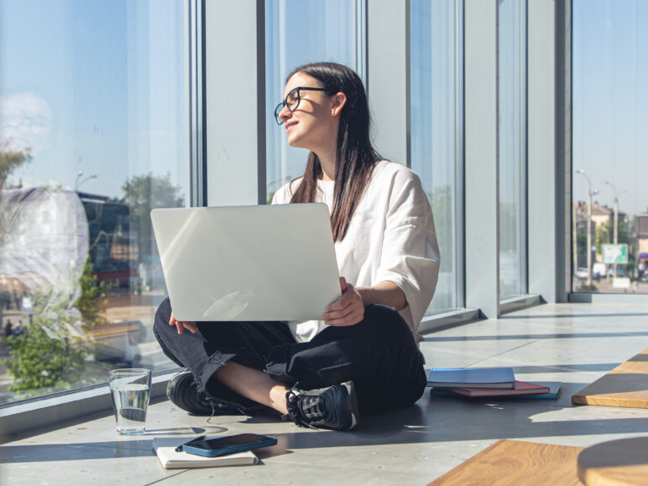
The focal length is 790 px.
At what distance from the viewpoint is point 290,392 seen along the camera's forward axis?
71.0 inches

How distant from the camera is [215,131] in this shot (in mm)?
2641

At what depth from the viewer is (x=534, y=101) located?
248 inches

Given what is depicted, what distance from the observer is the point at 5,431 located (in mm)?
1779

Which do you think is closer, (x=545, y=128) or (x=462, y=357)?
(x=462, y=357)

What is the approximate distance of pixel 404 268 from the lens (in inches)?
72.7

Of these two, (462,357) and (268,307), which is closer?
(268,307)

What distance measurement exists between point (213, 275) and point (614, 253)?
5.16m

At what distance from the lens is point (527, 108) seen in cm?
633

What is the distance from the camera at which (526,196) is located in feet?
20.9

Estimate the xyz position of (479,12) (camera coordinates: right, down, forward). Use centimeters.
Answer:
(99, -147, 507)

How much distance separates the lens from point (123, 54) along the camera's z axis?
2319 millimetres

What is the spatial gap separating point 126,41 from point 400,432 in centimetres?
141

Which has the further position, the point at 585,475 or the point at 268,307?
the point at 268,307

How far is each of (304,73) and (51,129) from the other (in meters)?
0.69

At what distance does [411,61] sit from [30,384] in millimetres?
2950

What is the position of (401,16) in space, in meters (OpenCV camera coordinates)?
(0.37, -1.10, 3.84)

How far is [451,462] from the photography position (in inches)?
58.5

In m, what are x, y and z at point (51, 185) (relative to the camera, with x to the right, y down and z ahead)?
(-0.71, -0.15, 2.03)

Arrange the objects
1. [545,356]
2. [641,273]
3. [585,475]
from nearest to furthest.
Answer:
[585,475], [545,356], [641,273]

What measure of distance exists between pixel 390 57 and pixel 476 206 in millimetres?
1498

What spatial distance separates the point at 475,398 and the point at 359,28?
2363 millimetres

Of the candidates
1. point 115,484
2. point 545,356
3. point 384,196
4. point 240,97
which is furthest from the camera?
point 545,356
